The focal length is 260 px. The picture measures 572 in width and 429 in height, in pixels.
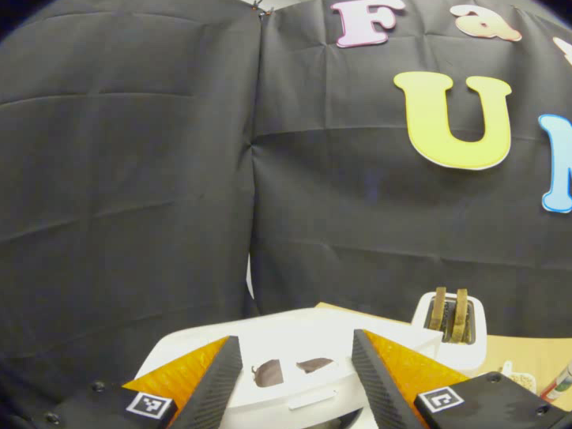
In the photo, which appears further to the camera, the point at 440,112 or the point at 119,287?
the point at 119,287

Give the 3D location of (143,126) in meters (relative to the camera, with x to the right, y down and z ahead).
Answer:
(-0.427, -0.308, 0.629)

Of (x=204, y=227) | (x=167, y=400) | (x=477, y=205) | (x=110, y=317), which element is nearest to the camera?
(x=167, y=400)

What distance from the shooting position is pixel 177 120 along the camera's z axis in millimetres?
709

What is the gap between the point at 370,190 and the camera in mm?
677

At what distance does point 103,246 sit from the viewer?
57.9 cm

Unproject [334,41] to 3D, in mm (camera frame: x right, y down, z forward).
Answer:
(170, -716, 697)

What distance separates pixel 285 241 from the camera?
0.859 meters

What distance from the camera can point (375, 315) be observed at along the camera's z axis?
70.9 centimetres

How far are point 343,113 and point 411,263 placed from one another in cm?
54.3

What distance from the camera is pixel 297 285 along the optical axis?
2.787ft

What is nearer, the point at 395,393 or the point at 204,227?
the point at 395,393

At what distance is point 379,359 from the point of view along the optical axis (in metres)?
0.102

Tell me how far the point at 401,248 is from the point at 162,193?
2.393ft

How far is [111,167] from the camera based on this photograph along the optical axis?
0.577 meters

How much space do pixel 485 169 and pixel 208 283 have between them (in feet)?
3.199

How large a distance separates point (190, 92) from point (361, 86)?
55.7cm

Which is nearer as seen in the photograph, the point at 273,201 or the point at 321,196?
the point at 321,196

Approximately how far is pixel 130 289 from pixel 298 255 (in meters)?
0.568

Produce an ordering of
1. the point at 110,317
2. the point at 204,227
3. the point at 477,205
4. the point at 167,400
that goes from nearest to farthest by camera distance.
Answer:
the point at 167,400 → the point at 477,205 → the point at 110,317 → the point at 204,227

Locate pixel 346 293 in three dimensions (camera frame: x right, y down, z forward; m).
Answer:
(0.194, 0.286, 0.753)

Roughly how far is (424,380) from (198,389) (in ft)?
0.326

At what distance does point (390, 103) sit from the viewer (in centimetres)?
61.5
